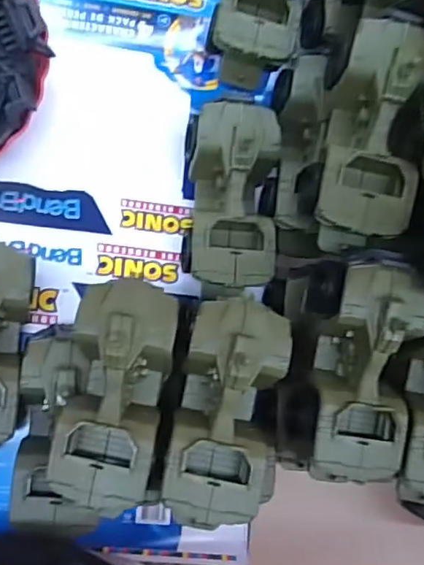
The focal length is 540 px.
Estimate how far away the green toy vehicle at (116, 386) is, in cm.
43.6
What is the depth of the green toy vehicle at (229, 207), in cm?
52.8
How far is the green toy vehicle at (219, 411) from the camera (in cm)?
44.0
